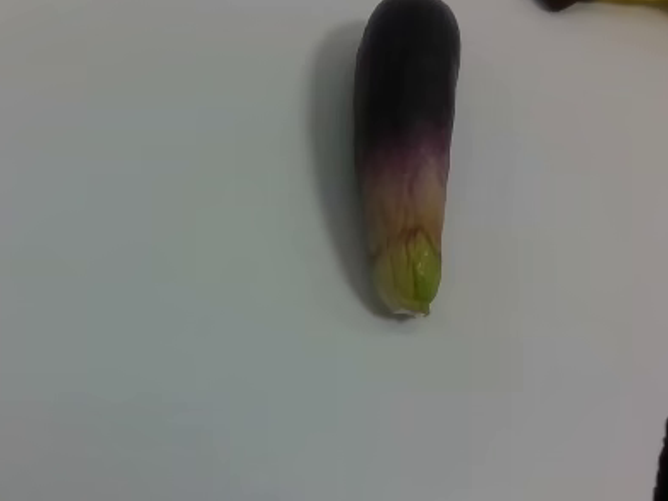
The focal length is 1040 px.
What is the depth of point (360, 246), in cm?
43.1
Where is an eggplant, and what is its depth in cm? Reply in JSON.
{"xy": [409, 50], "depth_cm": 43.5}
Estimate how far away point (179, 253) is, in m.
0.426
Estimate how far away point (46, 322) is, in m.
0.406
